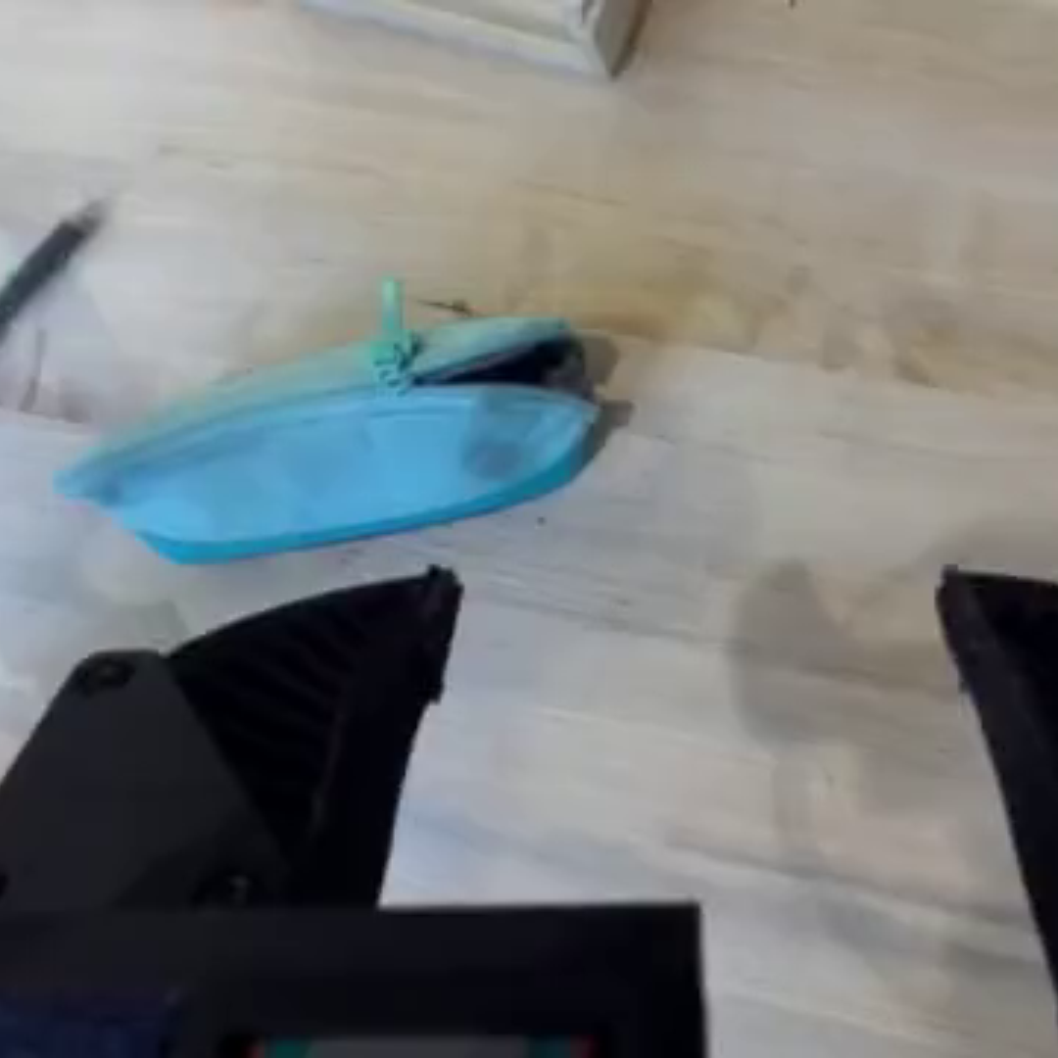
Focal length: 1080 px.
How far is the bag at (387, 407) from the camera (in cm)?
45.3
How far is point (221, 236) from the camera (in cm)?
54.4
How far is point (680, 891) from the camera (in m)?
0.487
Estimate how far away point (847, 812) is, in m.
0.478
